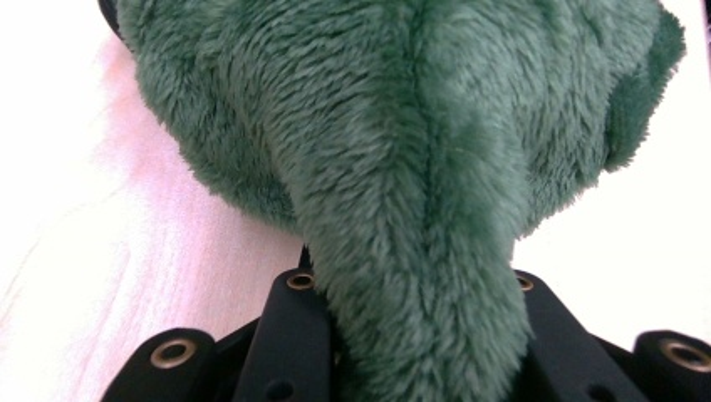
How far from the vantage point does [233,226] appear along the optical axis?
124 millimetres

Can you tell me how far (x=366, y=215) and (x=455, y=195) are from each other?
0.02 meters

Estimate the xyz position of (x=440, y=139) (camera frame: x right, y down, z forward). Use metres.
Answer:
(0.015, -0.011, 0.064)

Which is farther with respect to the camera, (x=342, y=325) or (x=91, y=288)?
(x=91, y=288)

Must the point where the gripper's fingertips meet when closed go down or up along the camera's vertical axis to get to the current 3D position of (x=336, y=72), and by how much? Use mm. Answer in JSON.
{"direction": "up", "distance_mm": 31}

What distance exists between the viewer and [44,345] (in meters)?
0.11

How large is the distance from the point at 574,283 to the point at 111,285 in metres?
0.16

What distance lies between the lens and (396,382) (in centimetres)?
6.2

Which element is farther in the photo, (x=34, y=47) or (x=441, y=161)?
(x=34, y=47)

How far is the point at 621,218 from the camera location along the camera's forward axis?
14.8 centimetres

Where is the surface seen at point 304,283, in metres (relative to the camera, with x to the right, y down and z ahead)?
(-0.012, 0.019, 0.084)

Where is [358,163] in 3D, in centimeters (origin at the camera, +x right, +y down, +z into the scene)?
(0.0, -0.7, 6.5)

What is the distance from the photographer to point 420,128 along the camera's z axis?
0.209 feet

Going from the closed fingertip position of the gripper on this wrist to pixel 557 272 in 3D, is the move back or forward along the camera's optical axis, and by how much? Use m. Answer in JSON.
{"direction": "forward", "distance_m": 0.024}

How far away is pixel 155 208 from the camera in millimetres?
123

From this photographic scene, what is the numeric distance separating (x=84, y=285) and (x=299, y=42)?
10.5cm

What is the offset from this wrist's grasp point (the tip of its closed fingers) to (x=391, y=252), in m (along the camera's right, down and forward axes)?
(-0.003, 0.001, -0.050)

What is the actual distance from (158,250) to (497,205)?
0.11m

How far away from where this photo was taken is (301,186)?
7.0 centimetres

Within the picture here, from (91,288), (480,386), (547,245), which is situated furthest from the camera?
(547,245)

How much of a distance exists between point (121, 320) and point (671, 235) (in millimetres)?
209

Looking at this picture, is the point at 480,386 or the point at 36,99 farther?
the point at 36,99

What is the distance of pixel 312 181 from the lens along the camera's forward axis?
0.224ft

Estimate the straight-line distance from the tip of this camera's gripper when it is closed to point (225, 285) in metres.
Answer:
0.06

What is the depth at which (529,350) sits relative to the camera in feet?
0.20

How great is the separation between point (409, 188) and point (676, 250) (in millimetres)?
151

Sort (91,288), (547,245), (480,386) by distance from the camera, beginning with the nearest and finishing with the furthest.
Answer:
(480,386), (91,288), (547,245)
